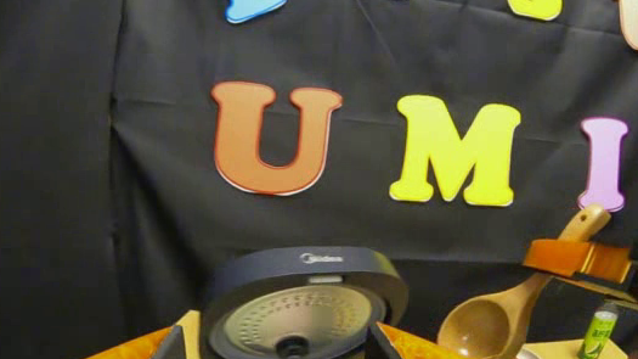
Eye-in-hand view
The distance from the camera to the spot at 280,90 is 37.1 in.
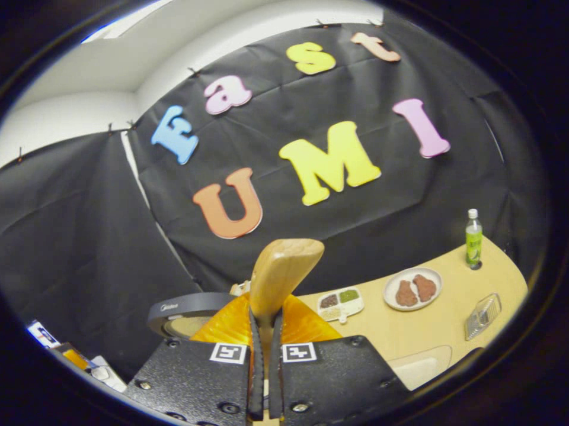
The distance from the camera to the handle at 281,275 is 3.5 in.
